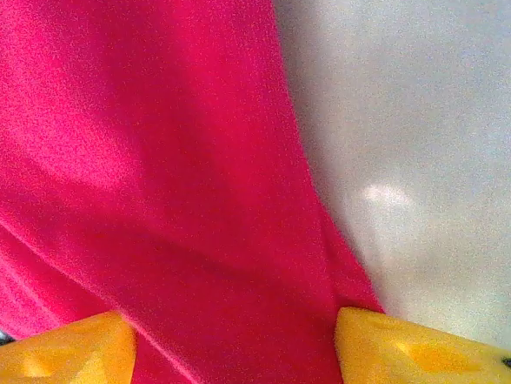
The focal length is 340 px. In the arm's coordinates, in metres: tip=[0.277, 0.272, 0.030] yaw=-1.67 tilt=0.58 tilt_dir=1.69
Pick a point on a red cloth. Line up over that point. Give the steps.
Red cloth: pixel (133, 178)
Where the gripper would land: (237, 321)
Offset right in the picture ≈ -0.033 m
Offset up in the picture ≈ 0.035 m
Picture right, in the arm's axes = (cos(yaw), sin(yaw)) = (cos(-1.67), sin(-1.67)) = (-0.099, -0.995)
Picture up, in the arm's axes = (-sin(yaw), cos(yaw)) = (0.995, -0.099)
Move = offset right * picture right + offset up * picture up = -0.033 * (-0.099, -0.995) + 0.035 * (0.995, -0.099) = (0.038, 0.029) m
New position = tip + move = (0.277, 0.272) + (0.038, 0.029) = (0.315, 0.301) m
Length of the move = sqrt(0.038^2 + 0.029^2) = 0.048 m
Lined up before the move (within 0.02 m)? 0.048 >= 0.02, so no
